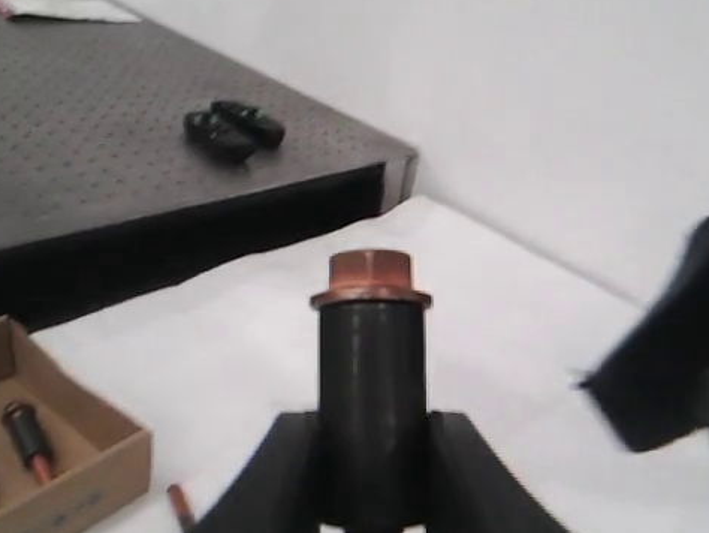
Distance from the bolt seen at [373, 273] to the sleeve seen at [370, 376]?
It comes to 0.7 inches.
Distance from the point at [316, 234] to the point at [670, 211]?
It comes to 14.9 inches.
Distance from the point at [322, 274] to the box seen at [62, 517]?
It comes to 14.6 inches.
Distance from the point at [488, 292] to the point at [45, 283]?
It comes to 16.5 inches.
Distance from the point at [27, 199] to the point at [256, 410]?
It comes to 11.1 inches.
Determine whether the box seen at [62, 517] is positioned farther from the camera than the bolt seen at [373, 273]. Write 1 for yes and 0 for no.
1
